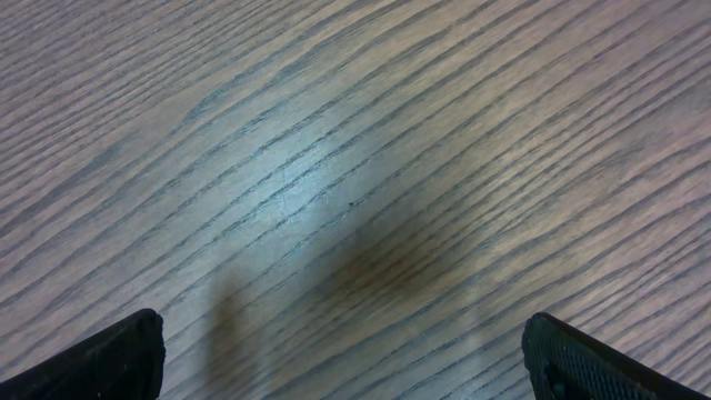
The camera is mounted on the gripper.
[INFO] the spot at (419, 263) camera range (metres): 0.148
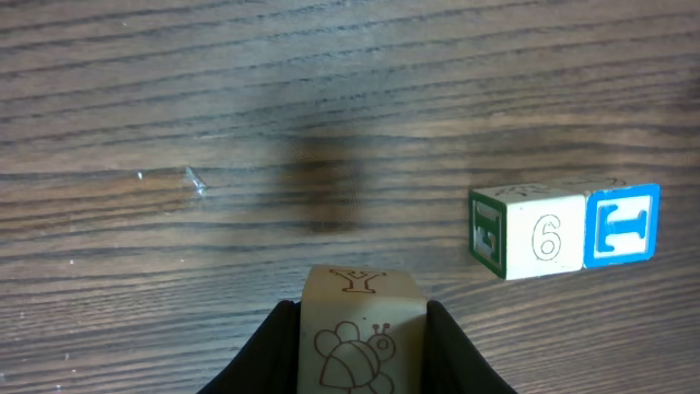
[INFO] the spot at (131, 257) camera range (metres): 0.141
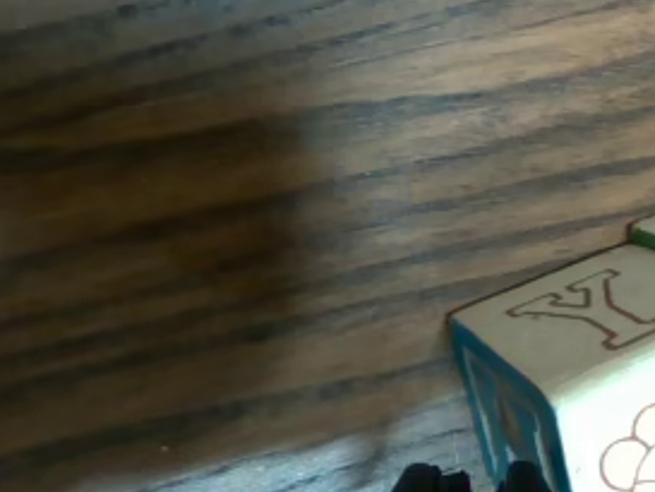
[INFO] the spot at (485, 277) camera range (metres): 0.108
